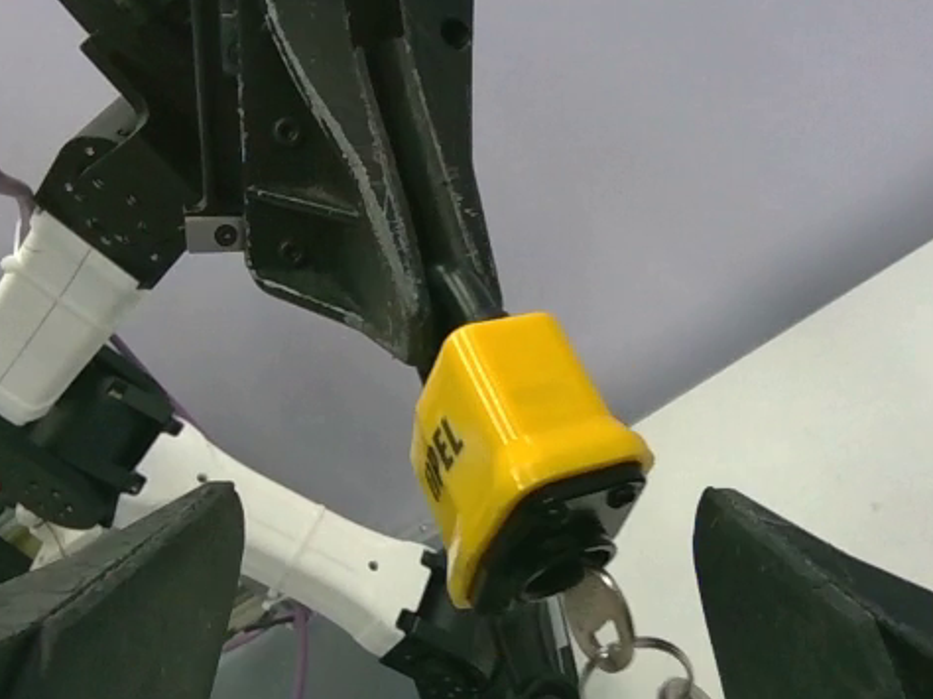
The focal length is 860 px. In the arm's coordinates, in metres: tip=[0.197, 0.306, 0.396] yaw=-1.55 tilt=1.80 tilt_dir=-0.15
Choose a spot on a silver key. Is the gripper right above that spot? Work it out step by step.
Silver key: at (597, 607)
Spot straight below the gripper: (466, 503)
Error right in the picture ~ 0.013 m
Error up in the picture ~ -0.014 m
Picture right, in the arm's axes = (cos(yaw), sin(yaw)) = (cos(-1.55), sin(-1.55)) = (0.021, -1.000)
Picture up, in the arm's axes = (-sin(yaw), cos(yaw)) = (1.000, 0.021)
Move = error right * picture right + error up * picture up = 0.013 * (0.021, -1.000) + (-0.014) * (1.000, 0.021) = (-0.014, -0.013) m
New position = tip + move = (0.197, 0.306) + (-0.014, -0.013) = (0.183, 0.293) m
Distance to move = sqrt((-0.014)**2 + (-0.013)**2) = 0.019 m
Lined up (within 0.02 m)? 0.019 < 0.02, so yes
